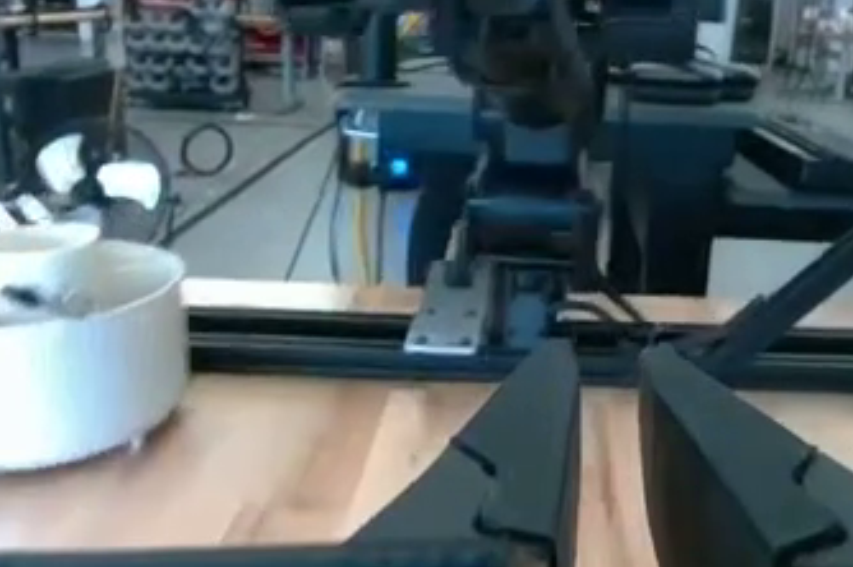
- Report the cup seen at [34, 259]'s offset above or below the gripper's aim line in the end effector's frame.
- You'd move 10 cm down.
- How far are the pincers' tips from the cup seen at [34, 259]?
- 43 cm, roughly.
